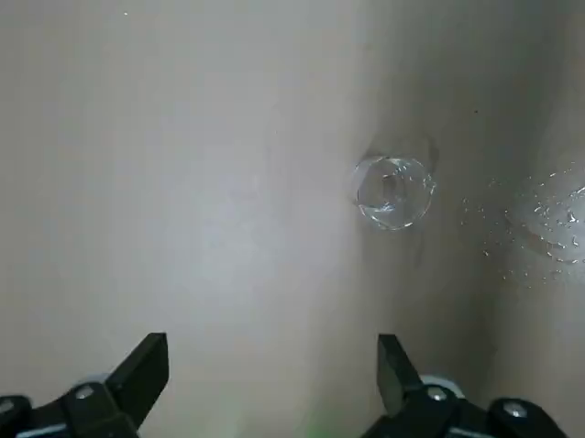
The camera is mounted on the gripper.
Roughly how far is the spot at pixel (x=443, y=113) from the spot at pixel (x=480, y=374) in the actual scene?

17.7 inches.

What is the depth value of the spot at pixel (x=480, y=374)?

24.1 inches.

Not the pixel distance, the real one: how far is the spot at pixel (x=245, y=220) from the spot at pixel (x=42, y=25)?

16.5 inches.

What's the camera depth reading for the spot at pixel (x=245, y=220)?

22.8 inches.

The spot at pixel (x=248, y=16) is how far from the camera?

20.4 inches.

Would you say the spot at pixel (x=451, y=49) lies more than 10 inches from where the camera is? Return a boolean.

True

